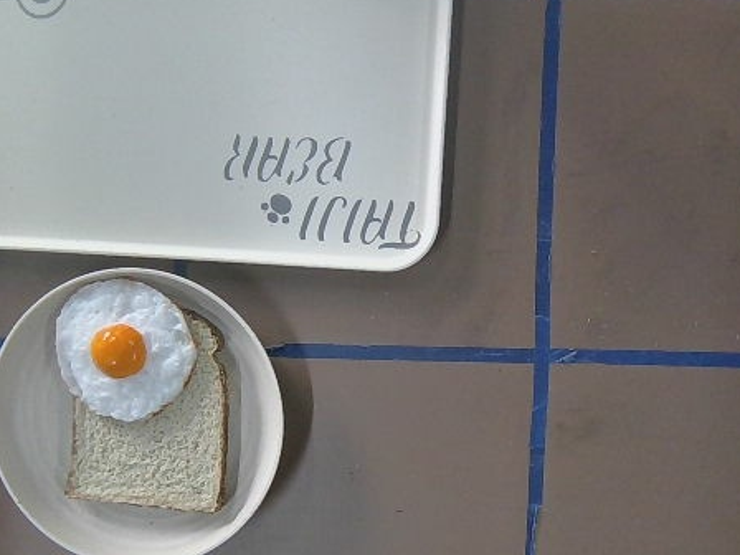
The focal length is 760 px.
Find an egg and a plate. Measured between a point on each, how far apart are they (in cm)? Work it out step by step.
Egg: pixel (124, 339), depth ≈ 48.6 cm
Plate: pixel (28, 400), depth ≈ 51.4 cm
Offset across the image ≈ 8.6 cm
Depth offset = 51.4 - 48.6 = 2.8 cm
Total distance = √(offset across the image² + depth offset²) = √(8.6² + 2.8²) = 9.0 cm
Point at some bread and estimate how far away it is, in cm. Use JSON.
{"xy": [161, 461], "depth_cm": 50.9}
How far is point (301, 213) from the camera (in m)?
0.508
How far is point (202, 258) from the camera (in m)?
0.507
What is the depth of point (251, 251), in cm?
51.1
